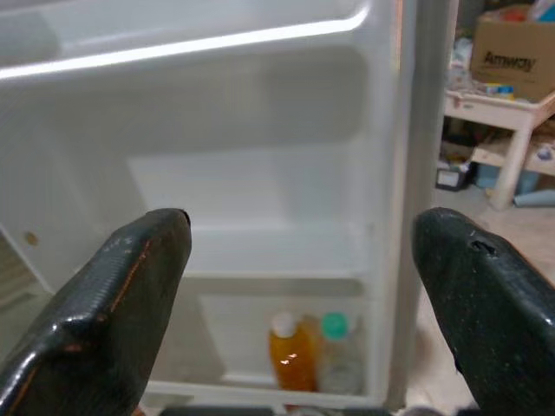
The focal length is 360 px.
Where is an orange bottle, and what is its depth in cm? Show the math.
Position in the image: (291, 357)
Opposite edges: (269, 354), (311, 350)
Apparent size = √((311 - 269)² + (354 - 350)²) = 42 px
True size ≈ 6.2 cm
Depth = focal length × true size / apparent size = 360 × 6.2 / 42 = 53.1 cm
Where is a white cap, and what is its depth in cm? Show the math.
Position in the image: (284, 322)
Opposite edges: (271, 325), (296, 325)
Apparent size = 296 - 271 = 25 px
True size ≈ 3.3 cm
Depth = focal length × true size / apparent size = 360 × 3.3 / 25 = 47.5 cm
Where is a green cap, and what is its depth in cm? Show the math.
Position in the image: (334, 321)
Opposite edges: (322, 326), (347, 326)
Apparent size = 347 - 322 = 25 px
True size ≈ 3.2 cm
Depth = focal length × true size / apparent size = 360 × 3.2 / 25 = 46.1 cm
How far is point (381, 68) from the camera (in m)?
0.231
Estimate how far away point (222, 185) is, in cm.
37.3
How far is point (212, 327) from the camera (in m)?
0.499
